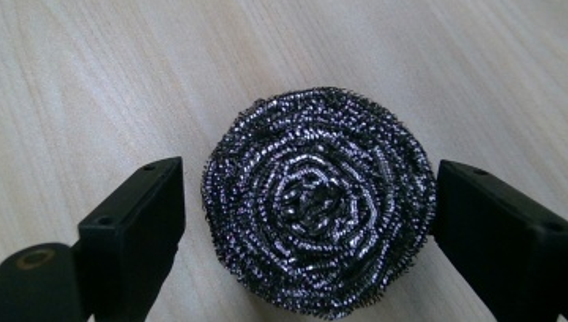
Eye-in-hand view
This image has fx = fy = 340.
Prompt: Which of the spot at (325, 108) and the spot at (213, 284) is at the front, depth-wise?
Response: the spot at (325, 108)

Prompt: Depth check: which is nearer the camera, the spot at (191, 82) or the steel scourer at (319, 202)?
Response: the steel scourer at (319, 202)

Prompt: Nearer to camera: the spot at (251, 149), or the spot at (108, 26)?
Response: the spot at (251, 149)

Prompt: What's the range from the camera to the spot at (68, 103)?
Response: ~12.2 centimetres

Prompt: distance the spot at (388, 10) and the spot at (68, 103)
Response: ~12.1 centimetres

